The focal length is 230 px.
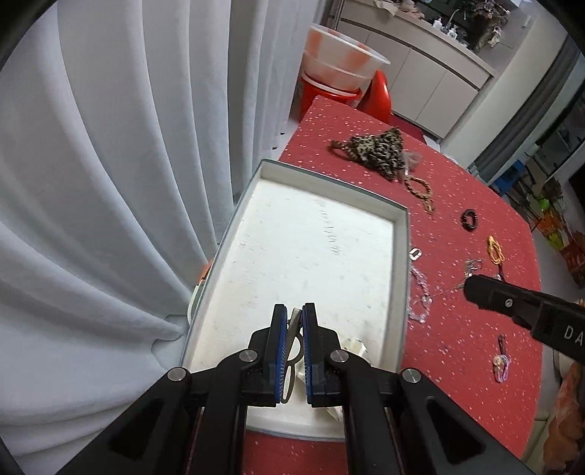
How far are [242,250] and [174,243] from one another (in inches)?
10.76

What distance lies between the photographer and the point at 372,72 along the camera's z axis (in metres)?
0.841

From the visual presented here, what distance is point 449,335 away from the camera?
0.833 ft

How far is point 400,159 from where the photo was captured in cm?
35.3

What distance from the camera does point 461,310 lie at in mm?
275

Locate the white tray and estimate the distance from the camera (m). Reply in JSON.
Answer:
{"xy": [402, 257], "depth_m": 0.269}

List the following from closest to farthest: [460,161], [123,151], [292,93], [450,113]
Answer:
[123,151]
[292,93]
[450,113]
[460,161]

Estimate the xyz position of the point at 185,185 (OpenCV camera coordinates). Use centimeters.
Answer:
(-20.4, -10.2, 40.4)

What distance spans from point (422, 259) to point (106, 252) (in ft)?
1.528

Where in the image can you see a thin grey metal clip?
[293,345]

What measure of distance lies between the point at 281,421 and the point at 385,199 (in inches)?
11.59

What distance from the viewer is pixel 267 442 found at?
0.550 ft

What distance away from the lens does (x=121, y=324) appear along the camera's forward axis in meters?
0.335

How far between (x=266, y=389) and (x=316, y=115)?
1.526ft

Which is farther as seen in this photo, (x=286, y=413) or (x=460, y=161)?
(x=460, y=161)

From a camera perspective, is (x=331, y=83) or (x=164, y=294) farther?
(x=331, y=83)

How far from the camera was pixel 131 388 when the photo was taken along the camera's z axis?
1.138 feet

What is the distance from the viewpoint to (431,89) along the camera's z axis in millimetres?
1187

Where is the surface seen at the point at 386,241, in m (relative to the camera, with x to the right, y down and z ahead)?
(0.128, 0.004, 0.299)
